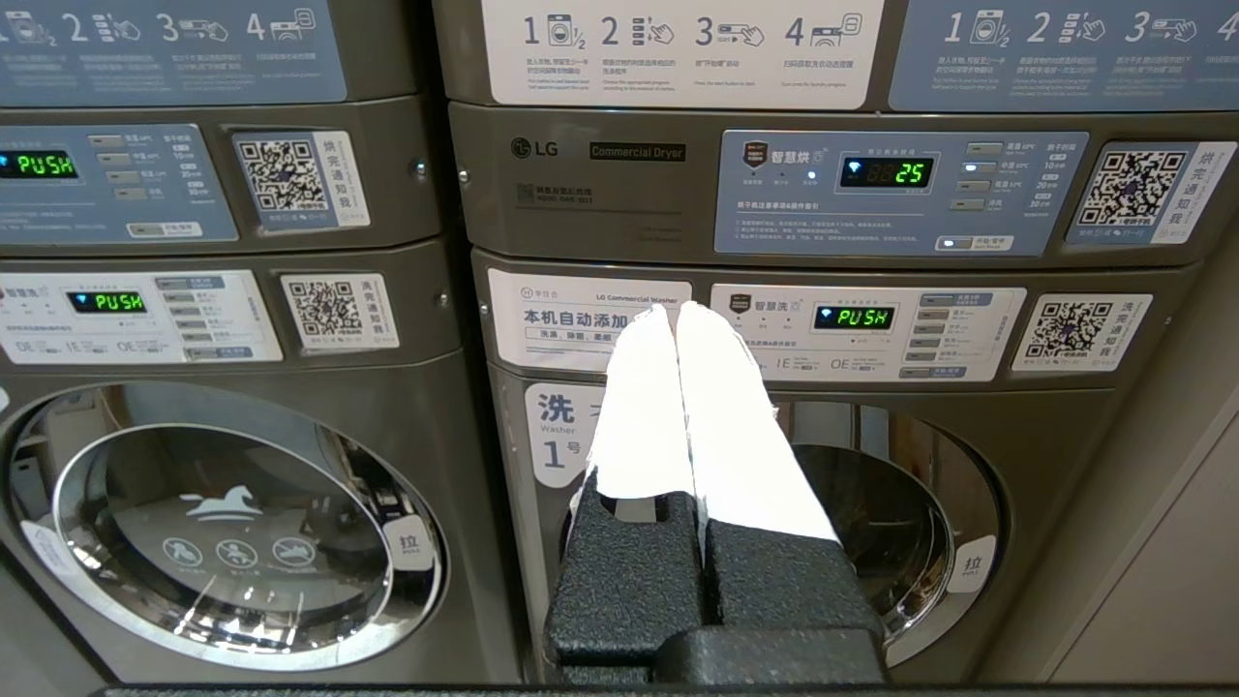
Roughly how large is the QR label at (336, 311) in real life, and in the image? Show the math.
Actual size ≈ 9.5 cm
Edge pixels: (293, 314), (390, 308)
Size in the image = √((390 − 293)² + (314 − 308)²) = 97 px
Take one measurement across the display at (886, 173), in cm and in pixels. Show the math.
Actual size ≈ 7.0 cm
Edge pixels: (842, 173), (931, 173)
Size in the image = 931 − 842 = 89 px
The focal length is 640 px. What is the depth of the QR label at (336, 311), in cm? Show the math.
Depth = focal length × actual size / size in the image = 640 × 9.5 / 97 = 62.7 cm
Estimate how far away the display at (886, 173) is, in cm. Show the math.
Depth = focal length × actual size / size in the image = 640 × 7.0 / 89 = 50.3 cm
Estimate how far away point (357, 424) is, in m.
0.713
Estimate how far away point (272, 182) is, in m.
0.553
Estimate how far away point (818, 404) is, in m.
0.643
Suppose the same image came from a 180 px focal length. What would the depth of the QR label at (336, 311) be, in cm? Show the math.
Depth = focal length × actual size / size in the image = 180 × 9.5 / 97 = 17.6 cm
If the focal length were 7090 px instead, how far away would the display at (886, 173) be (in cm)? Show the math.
Depth = focal length × actual size / size in the image = 7090 × 7.0 / 89 = 557.6 cm
